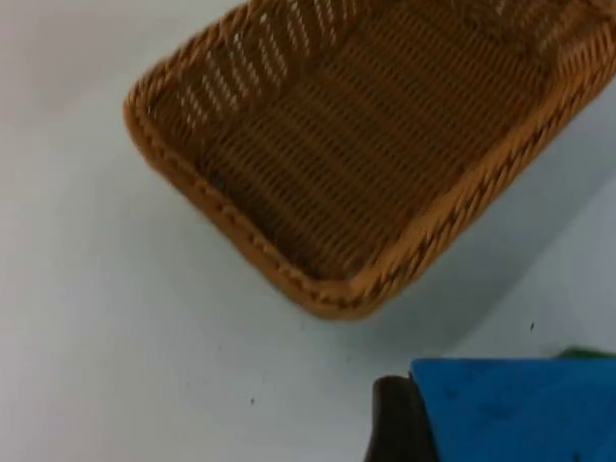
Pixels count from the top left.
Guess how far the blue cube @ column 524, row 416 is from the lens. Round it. Around 10cm.
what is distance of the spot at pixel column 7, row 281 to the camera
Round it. Around 38cm.
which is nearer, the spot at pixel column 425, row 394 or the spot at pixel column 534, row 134 The spot at pixel column 425, row 394.
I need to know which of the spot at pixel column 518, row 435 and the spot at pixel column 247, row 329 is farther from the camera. The spot at pixel column 247, row 329.
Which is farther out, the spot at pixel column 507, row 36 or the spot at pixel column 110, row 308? The spot at pixel column 507, row 36.
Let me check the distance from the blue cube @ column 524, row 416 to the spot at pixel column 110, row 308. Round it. Around 31cm.
